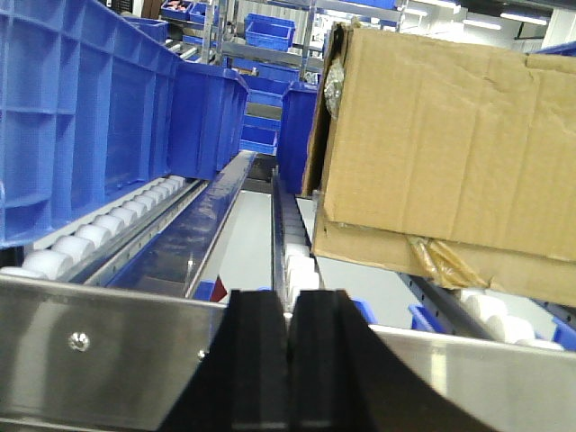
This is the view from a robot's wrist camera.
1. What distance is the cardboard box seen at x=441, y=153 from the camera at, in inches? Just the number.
15.5
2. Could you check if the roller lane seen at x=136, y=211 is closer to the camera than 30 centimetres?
No
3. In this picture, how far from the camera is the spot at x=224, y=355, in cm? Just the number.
8.5
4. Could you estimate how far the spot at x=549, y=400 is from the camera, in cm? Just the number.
25.3
